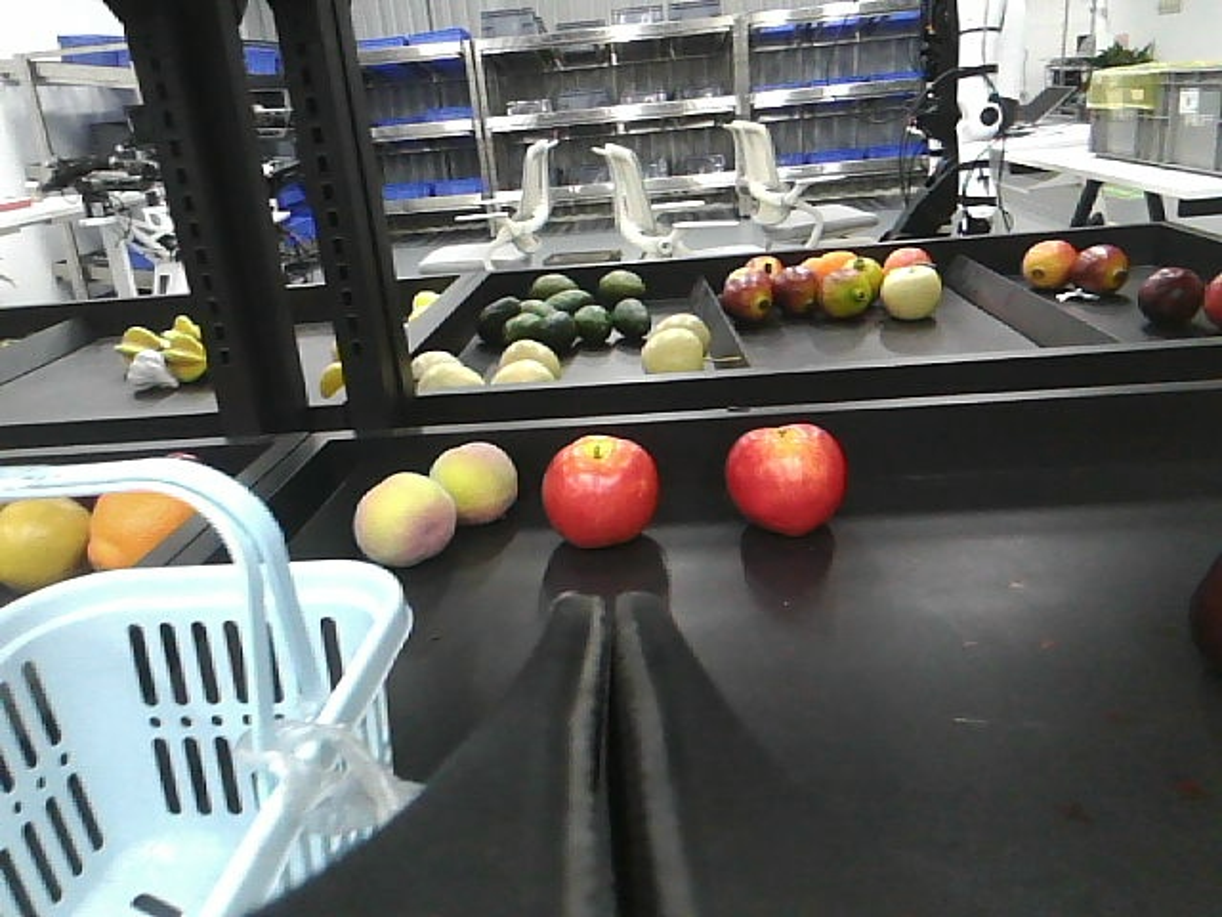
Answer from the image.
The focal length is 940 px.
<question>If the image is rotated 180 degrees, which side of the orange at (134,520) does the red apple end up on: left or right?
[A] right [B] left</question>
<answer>B</answer>
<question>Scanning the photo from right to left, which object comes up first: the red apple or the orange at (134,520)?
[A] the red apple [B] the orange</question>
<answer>A</answer>
